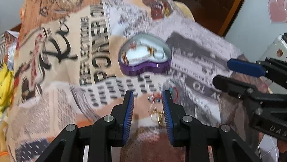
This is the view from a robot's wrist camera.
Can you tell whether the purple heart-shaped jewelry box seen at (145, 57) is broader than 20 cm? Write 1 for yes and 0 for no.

0

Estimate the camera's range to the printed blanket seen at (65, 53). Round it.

23 cm

